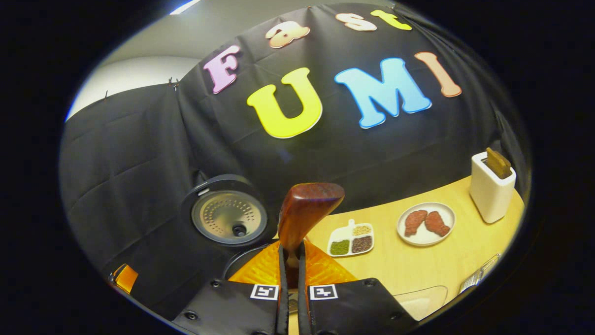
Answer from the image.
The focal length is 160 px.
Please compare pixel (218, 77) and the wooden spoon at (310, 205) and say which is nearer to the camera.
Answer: The closer one is the wooden spoon at (310, 205).
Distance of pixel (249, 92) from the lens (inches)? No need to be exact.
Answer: Roughly 26 inches from the viewpoint.
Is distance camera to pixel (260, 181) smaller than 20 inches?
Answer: Nope
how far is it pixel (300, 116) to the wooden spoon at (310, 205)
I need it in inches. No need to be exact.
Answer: Approximately 25 inches.
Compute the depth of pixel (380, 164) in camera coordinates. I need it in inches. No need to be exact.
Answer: 24 inches or so.
